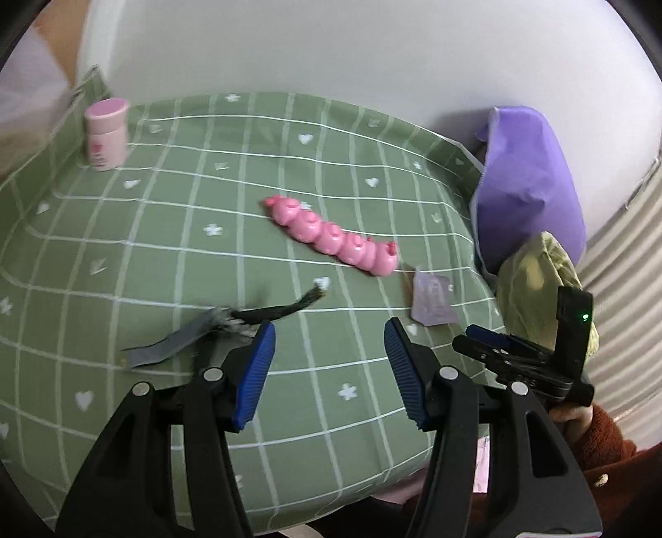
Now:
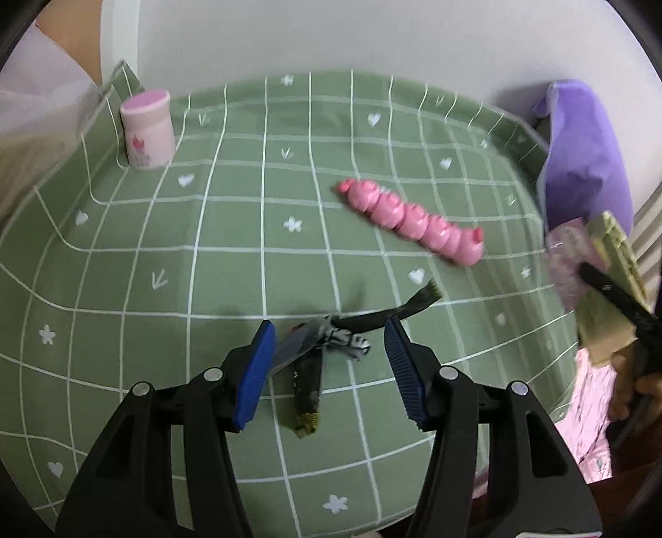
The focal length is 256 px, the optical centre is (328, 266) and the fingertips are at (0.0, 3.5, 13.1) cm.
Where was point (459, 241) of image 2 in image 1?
[375, 254]
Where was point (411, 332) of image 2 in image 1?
[311, 331]
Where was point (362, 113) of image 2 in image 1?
[295, 132]
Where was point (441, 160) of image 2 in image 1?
[367, 179]
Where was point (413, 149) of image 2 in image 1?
[341, 167]
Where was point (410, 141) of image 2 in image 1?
[339, 160]
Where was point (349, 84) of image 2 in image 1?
[286, 105]
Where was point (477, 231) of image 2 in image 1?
[391, 244]
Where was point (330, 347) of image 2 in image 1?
[223, 334]
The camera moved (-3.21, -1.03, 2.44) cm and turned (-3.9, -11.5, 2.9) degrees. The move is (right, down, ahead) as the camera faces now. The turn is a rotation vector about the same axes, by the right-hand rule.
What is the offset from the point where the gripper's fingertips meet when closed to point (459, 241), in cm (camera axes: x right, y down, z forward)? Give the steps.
Same point in image 1: (375, 254)
Lens distortion: too large to triangulate
Estimated depth: about 20.7 cm
Right of the camera: about 11.8 cm
Down from the camera: about -2.3 cm
From the fingertips = (right, down, depth) - fingertips = (11.8, -2.3, 20.7) - (0.0, 3.5, 13.1) = (11.8, -5.8, 7.6) cm
Between the fingers? no
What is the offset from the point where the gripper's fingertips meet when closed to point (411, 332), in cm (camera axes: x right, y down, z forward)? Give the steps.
Same point in image 1: (311, 331)
Lens distortion: too large to triangulate
Estimated depth: about 17.3 cm
Right of the camera: about 6.0 cm
Down from the camera: about 4.8 cm
From the fingertips = (right, down, depth) - fingertips = (6.0, 4.8, 17.3) - (0.0, 3.5, 13.1) = (6.0, 1.3, 4.2) cm
Between the fingers? no
